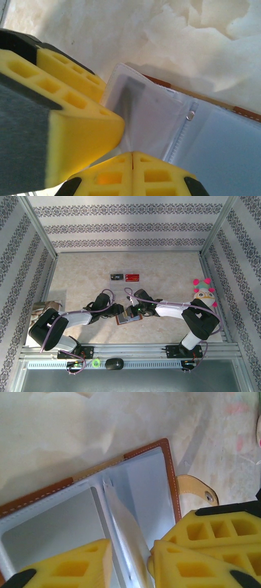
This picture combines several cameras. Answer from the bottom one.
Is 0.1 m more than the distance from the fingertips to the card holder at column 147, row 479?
Yes

